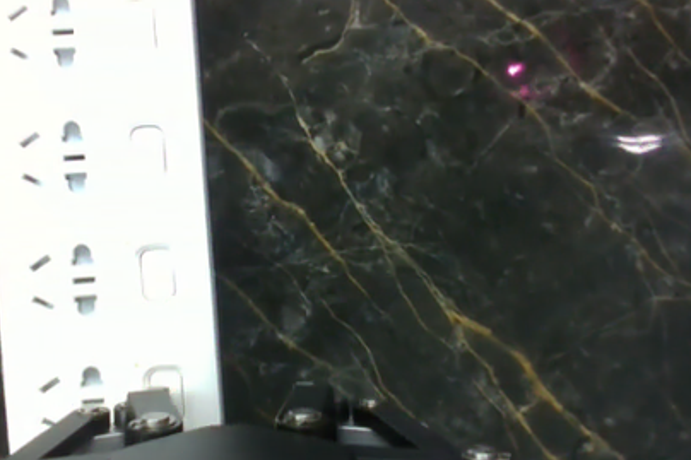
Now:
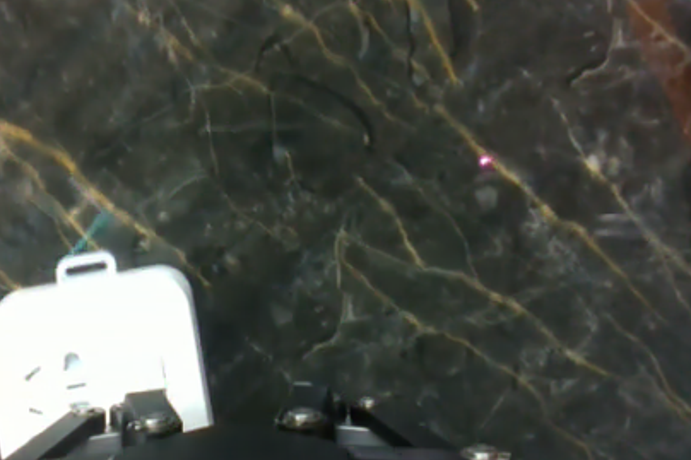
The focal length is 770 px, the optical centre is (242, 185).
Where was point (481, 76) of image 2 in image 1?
out of view
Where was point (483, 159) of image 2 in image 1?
out of view
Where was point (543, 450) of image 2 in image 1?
[544, 188]
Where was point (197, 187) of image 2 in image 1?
out of view
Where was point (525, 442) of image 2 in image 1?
[527, 177]
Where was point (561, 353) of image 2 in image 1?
[575, 85]
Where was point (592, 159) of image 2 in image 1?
out of view
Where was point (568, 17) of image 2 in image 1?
out of view
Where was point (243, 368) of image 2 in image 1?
[239, 68]
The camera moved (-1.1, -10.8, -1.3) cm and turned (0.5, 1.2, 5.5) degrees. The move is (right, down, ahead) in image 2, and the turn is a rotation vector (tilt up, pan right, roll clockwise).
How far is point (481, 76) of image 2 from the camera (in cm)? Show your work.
Same point in image 1: out of view, so can't triangulate
Depth by eye ≈ 28.7 cm
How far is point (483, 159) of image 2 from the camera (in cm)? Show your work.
Same point in image 1: out of view, so can't triangulate
Depth by eye ≈ 28.8 cm
